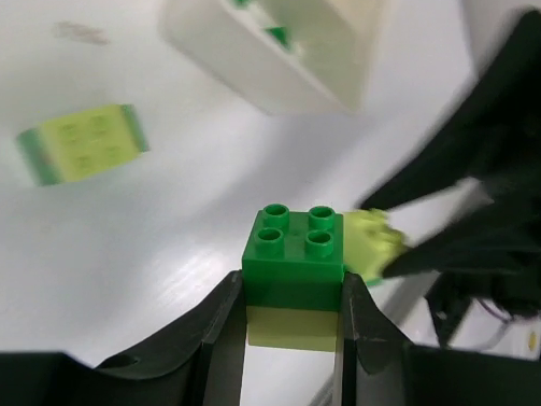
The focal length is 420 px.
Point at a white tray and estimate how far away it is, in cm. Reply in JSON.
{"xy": [260, 67], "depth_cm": 30.0}
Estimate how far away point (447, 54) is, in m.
0.610
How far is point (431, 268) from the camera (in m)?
0.218
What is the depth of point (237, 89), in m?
0.355
